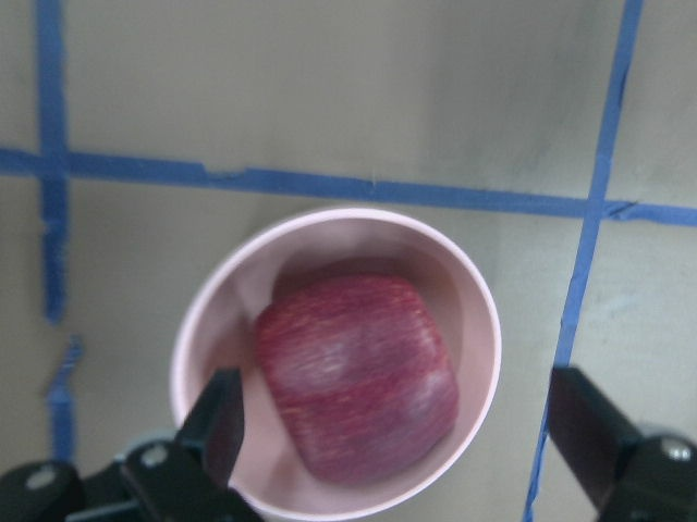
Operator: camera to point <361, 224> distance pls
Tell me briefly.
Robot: Depth: 20.6 centimeters.
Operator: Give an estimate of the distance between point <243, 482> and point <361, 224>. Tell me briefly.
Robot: That's roughly 10.8 centimeters.
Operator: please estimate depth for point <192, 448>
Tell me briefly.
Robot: Point <192, 448> sits about 10.9 centimeters away.
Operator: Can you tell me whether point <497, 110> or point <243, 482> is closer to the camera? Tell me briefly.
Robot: Pretty sure it's point <243, 482>.
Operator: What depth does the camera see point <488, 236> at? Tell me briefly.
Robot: I'd say 24.6 centimeters.
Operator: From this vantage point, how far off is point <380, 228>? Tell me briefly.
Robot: The camera is 20.5 centimeters from point <380, 228>.
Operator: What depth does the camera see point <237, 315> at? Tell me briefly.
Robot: The camera is 20.6 centimeters from point <237, 315>.
